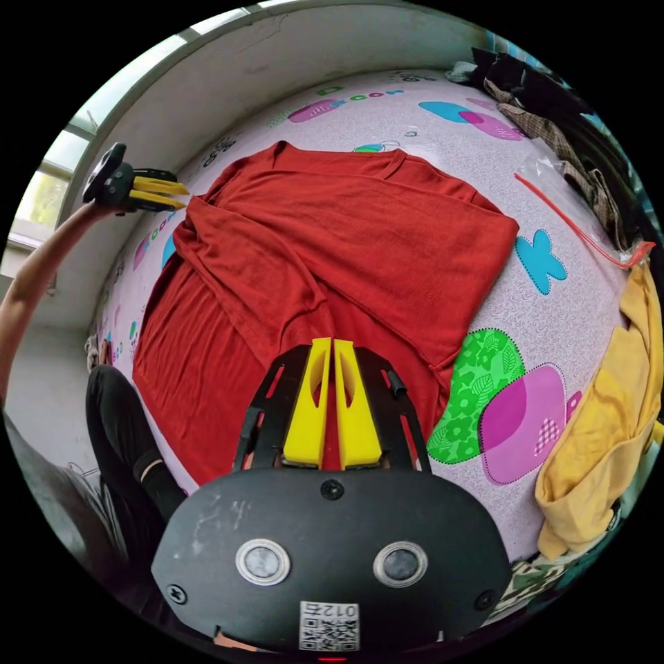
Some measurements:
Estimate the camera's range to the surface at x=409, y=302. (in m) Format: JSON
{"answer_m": 0.173}
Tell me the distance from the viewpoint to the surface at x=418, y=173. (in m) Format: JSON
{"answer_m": 0.184}
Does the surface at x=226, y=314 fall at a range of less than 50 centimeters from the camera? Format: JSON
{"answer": true}
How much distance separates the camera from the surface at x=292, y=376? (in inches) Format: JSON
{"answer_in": 3.5}
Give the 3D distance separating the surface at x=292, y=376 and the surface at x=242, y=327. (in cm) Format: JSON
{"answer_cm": 17.2}
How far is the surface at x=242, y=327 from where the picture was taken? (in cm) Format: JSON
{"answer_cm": 22.9}
